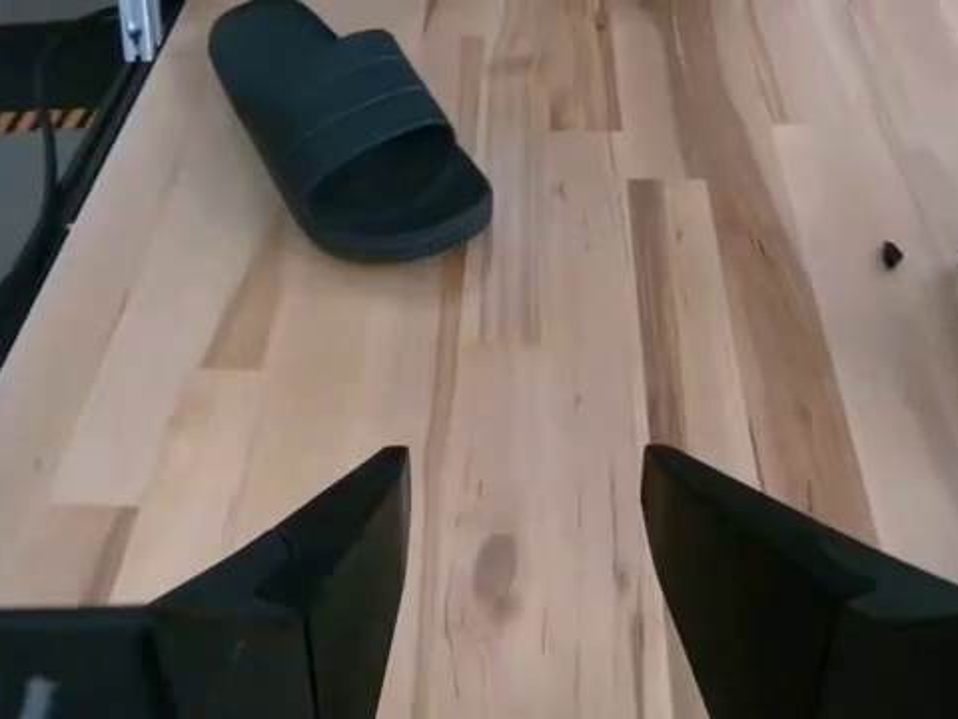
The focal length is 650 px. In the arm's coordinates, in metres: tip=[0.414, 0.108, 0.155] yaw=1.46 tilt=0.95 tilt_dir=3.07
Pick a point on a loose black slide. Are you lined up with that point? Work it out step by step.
Loose black slide: at (354, 130)
Where the gripper would land if lowered vertically: (528, 648)
Error right in the image ~ -0.078 m
Error up in the image ~ 0.230 m
Image right, in the arm's axes = (cos(yaw), sin(yaw)) = (cos(1.46), sin(1.46)) = (0.111, 0.994)
Image up, in the arm's axes = (-sin(yaw), cos(yaw)) = (-0.994, 0.111)
Move = error right * image right + error up * image up = -0.078 * (0.111, 0.994) + 0.230 * (-0.994, 0.111) = (-0.237, -0.052) m
Goal = tip + move = (0.414, 0.108) + (-0.237, -0.052) = (0.177, 0.056) m
Distance to move = sqrt((-0.237)**2 + (-0.052)**2) = 0.243 m
Lined up (within 0.02 m)? 0.243 >= 0.02, so no
